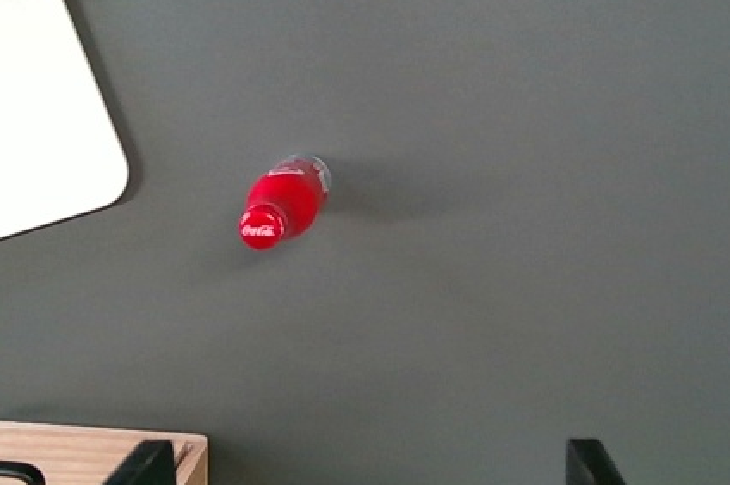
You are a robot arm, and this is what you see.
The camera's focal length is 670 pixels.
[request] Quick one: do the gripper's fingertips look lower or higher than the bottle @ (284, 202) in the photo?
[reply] lower
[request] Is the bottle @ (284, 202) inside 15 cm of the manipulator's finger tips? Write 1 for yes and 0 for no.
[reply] 0
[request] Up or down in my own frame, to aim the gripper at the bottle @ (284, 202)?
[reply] up
